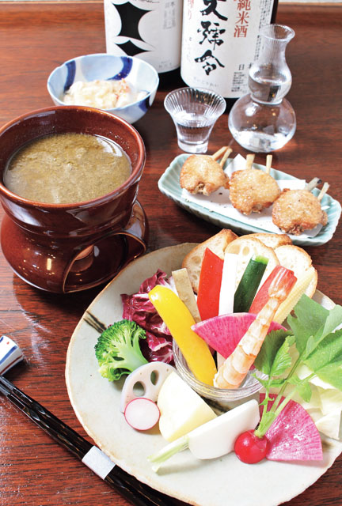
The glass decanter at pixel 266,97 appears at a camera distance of 76.3 centimetres.
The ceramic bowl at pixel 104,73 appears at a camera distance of 84.8 centimetres.
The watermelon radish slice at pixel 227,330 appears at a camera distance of 52.6 centimetres.
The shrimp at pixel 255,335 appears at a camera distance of 49.6 centimetres.
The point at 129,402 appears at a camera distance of 51.4 centimetres.
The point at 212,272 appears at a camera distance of 56.2 centimetres.
